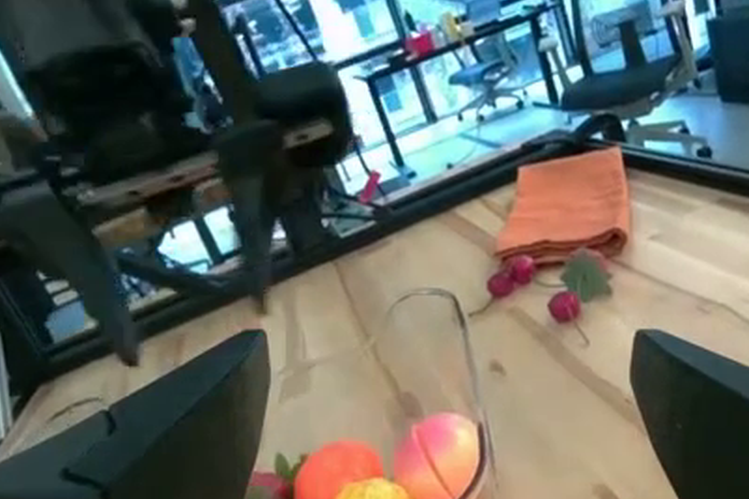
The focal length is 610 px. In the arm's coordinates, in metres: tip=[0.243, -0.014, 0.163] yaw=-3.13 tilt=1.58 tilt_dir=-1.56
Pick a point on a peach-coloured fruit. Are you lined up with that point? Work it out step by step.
Peach-coloured fruit: pixel (439, 447)
Spot straight below the gripper: below the image
Error right in the image ~ -0.043 m
Error up in the image ~ 0.155 m
Image right, in the arm's axes = (cos(yaw), sin(yaw)) = (cos(-3.13), sin(-3.13)) = (-1.000, -0.012)
Image up, in the arm's axes = (-sin(yaw), cos(yaw)) = (0.012, -1.000)
Move = error right * image right + error up * image up = -0.043 * (-1.000, -0.012) + 0.155 * (0.012, -1.000) = (0.045, -0.154) m
Target = tip + move = (0.243, -0.014) + (0.045, -0.154) = (0.288, -0.168) m
Distance to move = sqrt(0.045**2 + (-0.154)**2) = 0.160 m
Lined up (within 0.02 m)? 0.160 >= 0.02, so no
